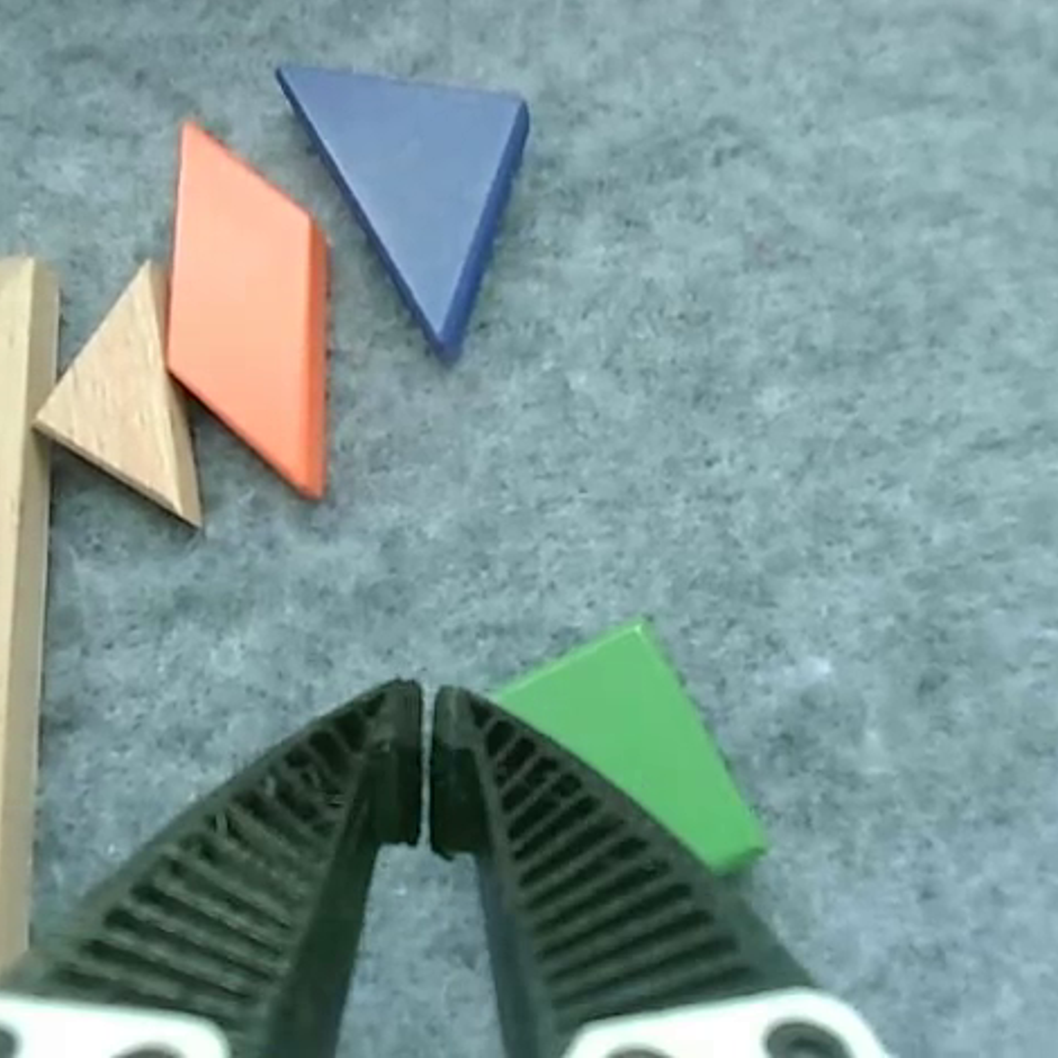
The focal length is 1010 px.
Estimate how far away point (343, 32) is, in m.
0.195
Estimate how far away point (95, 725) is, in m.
0.159
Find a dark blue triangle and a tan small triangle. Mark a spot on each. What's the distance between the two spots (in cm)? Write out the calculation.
Dark blue triangle: pixel (424, 156), depth ~ 17.0 cm
Tan small triangle: pixel (113, 410), depth ~ 16.5 cm
Gap across the image ~ 6.6 cm
Depth gap = 17.0 - 16.5 = 0.5 cm
Straight-line distance = sqrt(gap across the image**2 + depth gap**2) = sqrt(6.6**2 + 0.5**2) = 6.6 cm
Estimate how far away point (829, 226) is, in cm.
16.7
